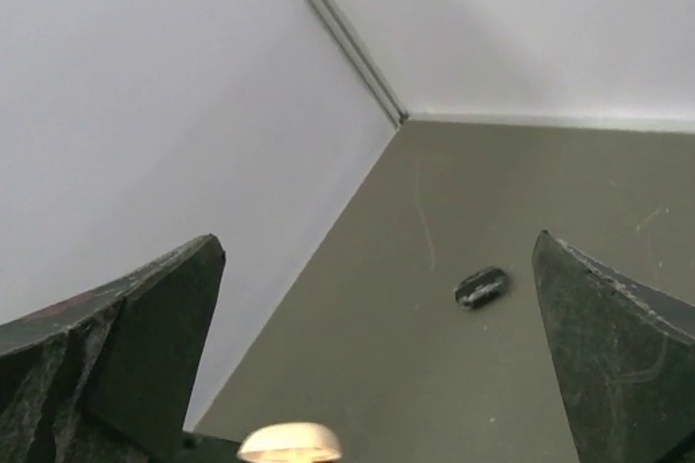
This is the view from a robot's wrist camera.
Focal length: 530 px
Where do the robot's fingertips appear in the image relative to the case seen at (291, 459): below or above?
above

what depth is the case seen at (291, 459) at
9.9 in

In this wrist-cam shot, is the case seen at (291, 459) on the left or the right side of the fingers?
left

